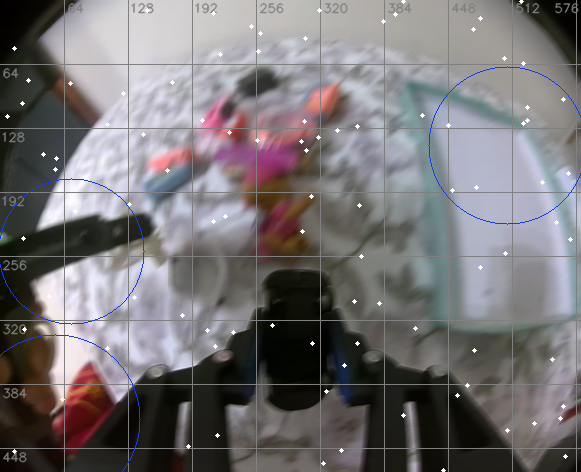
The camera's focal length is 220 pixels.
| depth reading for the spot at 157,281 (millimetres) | 201 |
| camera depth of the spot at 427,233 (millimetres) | 174 |
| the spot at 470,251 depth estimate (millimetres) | 160 |
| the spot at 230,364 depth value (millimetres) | 72 |
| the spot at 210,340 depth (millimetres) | 176 |
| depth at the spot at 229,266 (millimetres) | 194 |
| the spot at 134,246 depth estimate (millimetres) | 143 |
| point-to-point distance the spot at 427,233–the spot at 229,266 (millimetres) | 180 |
